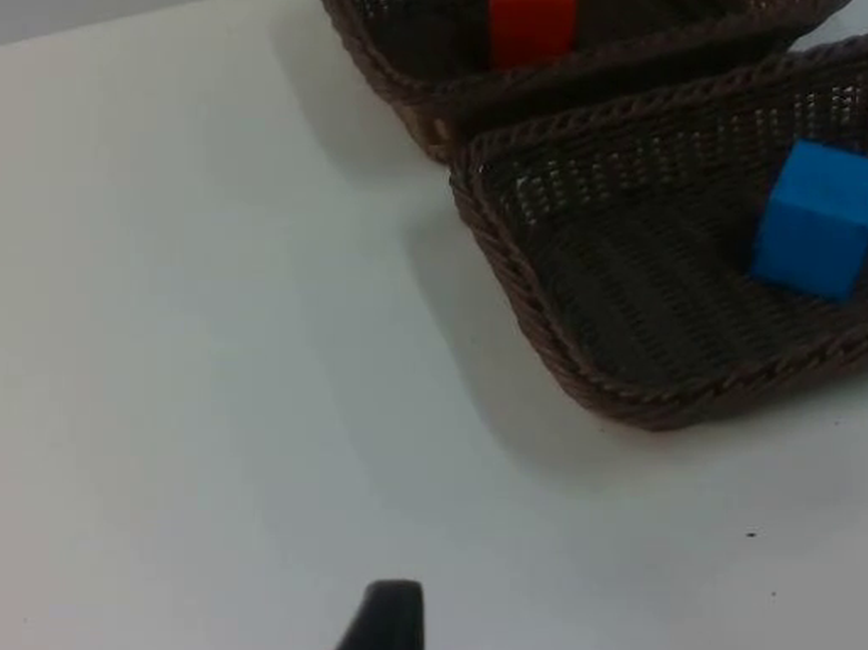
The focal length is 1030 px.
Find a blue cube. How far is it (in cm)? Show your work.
Location: (830, 195)
Edge pixels: (798, 291), (845, 152)
Apparent size = √((845 - 798)² + (291 - 152)²) = 147 px
Physical size ≈ 7.0 cm
Depth = focal length × physical size / apparent size = 1030 × 7.0 / 147 = 49.0 cm
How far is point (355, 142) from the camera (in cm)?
62.4
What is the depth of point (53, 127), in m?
0.639
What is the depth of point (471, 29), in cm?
66.5
